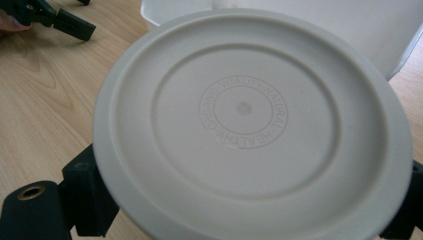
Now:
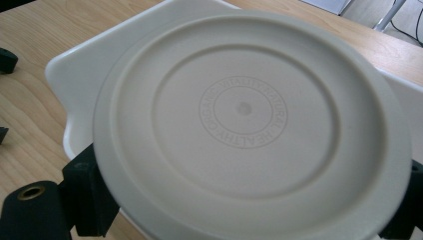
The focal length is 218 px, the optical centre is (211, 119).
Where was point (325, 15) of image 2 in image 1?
out of view
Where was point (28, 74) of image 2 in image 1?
[99, 5]
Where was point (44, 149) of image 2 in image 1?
[116, 43]
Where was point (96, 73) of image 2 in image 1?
out of view
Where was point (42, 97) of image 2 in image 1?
[110, 17]
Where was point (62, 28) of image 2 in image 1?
out of view
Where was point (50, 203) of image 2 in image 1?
on the gripper
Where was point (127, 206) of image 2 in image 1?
on the gripper
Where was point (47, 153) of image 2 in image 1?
[119, 45]
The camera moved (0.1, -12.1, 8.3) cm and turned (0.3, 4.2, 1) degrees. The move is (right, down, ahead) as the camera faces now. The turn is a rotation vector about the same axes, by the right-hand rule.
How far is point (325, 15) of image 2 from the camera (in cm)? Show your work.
Match in image 1: out of view, so can't triangulate
Depth by eye ~ 34.3 cm
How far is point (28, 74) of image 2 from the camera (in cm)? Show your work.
Match in image 1: (99, 5)
Lens distortion: small
Without the rotation = (99, 5) rotated by (-0.3, -4.2, -1) degrees = (76, 4)
Disparity in y = 4 - 74 = -70 px
Pixels from centre = 4 - 119 = -115 px
Depth = (focal length * move down - pixels from centre * move ahead) / disparity = (218 * (-12.1) - (-115) * 8.3) / (-70) = (-2637.8 - (-954.5)) / (-70) = -1683.3 / (-70) = 24.0 cm
